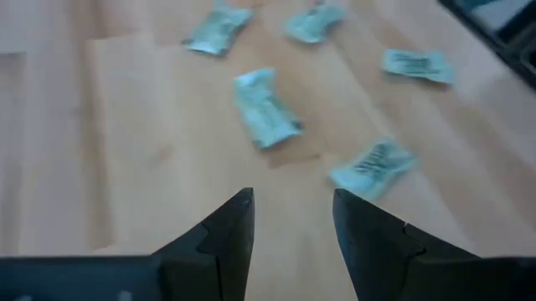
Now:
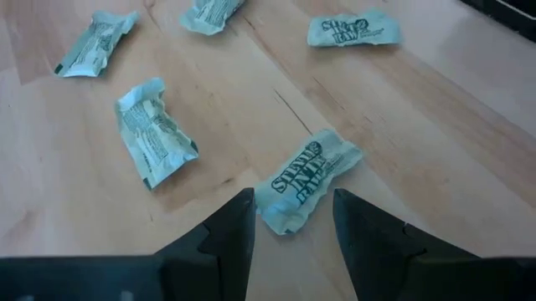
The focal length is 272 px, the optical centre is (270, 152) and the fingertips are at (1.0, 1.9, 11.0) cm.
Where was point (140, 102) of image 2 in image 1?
[255, 83]
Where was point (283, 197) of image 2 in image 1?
[361, 178]
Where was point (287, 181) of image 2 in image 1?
[365, 167]
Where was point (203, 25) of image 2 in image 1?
[303, 33]
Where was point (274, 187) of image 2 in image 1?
[354, 170]
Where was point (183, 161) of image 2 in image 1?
[287, 134]
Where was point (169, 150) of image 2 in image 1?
[278, 124]
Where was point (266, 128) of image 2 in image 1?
[347, 125]
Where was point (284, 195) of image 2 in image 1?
[362, 176]
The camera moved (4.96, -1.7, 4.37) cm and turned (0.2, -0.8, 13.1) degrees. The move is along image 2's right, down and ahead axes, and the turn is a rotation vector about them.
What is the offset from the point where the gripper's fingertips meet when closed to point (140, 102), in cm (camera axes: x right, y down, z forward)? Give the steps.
Same point in image 1: (255, 83)
Lens distortion: small
With the camera's turn undone = (255, 83) rotated by (-0.2, 0.8, -13.1) degrees = (244, 89)
Parallax in x = 244 − 140 = 104 px
Pixels from centre = 244 − 270 = -26 px
Depth = (focal length × move right − pixels from centre × move ahead) ÷ parallax = (272 × 4.96 − (-26) × 4.37) ÷ 104 = (1349.12 − (-113.62)) ÷ 104 = 1462.74 ÷ 104 = 14.1 cm
Right of the camera = (x − centre x) × depth ÷ focal length = (140 − 270) × 14.1 ÷ 272 = -6.7 cm
Down from the camera = (y − centre y) × depth ÷ focal length = (102 − 152) × 14.1 ÷ 272 = -2.6 cm
Offset = (right, down, depth) − fingertips = (-6.7, -2.6, 14.1) − (1.0, 1.9, 11.0) = (-7.7, -4.5, 3.1) cm
Between the fingers? no
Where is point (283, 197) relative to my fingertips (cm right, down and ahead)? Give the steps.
Same point in image 1: (361, 178)
Lens distortion: small
With the camera's turn undone = (361, 178) rotated by (-0.2, 0.8, -13.1) degrees = (369, 157)
Parallax in x = 369 − 283 = 86 px
Pixels from centre = 369 − 270 = 99 px
Depth = (focal length × move right − pixels from centre × move ahead) ÷ parallax = (272 × 4.96 − 99 × 4.37) ÷ 86 = (1349.12 − 432.63) ÷ 86 = 916.49 ÷ 86 = 10.7 cm
Right of the camera = (x − centre x) × depth ÷ focal length = (283 − 270) × 10.7 ÷ 272 = 0.5 cm
Down from the camera = (y − centre y) × depth ÷ focal length = (197 − 152) × 10.7 ÷ 272 = 1.8 cm
Offset = (right, down, depth) − fingertips = (0.5, 1.8, 10.7) − (1.0, 1.9, 11.0) = (-0.5, -0.1, -0.3) cm
Between the fingers? yes
